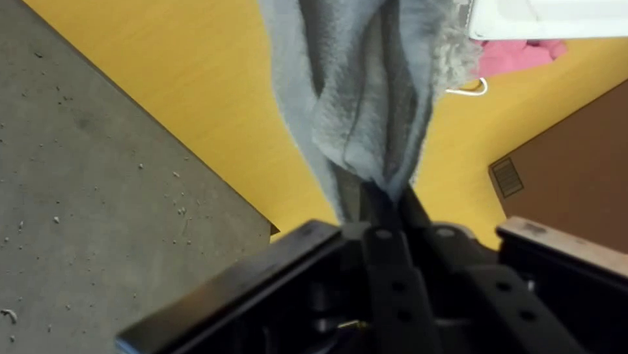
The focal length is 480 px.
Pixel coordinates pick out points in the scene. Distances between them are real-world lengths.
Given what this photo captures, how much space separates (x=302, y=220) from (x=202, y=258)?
271mm

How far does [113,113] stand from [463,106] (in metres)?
0.55

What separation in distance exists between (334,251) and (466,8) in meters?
0.47

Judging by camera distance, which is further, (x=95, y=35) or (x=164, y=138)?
(x=164, y=138)

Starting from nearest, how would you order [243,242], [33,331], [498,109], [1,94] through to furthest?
[33,331] → [1,94] → [498,109] → [243,242]

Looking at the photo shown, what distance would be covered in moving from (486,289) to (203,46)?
2.176 ft

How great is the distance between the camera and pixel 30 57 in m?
0.62

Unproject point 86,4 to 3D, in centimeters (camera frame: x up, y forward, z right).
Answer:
(23.6, 64.6, -31.3)

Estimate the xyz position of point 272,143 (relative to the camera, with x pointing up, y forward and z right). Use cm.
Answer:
(5.9, 82.8, -7.3)

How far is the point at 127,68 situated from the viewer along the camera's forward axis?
28.20 inches

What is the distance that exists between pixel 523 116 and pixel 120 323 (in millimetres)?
688

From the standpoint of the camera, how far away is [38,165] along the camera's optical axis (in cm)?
57.3

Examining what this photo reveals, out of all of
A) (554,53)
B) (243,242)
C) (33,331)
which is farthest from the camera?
(243,242)

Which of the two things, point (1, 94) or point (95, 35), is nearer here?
point (1, 94)

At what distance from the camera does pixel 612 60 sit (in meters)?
0.73

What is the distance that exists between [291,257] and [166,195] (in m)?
0.67

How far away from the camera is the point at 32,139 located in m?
0.58

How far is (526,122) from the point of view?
31.94 inches

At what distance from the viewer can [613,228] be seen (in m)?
0.68

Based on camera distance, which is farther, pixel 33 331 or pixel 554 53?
pixel 554 53

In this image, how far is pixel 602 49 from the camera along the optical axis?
2.351 feet

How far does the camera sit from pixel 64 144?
2.034ft

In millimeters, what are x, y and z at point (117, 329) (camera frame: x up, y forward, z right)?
(-185, 580, -238)
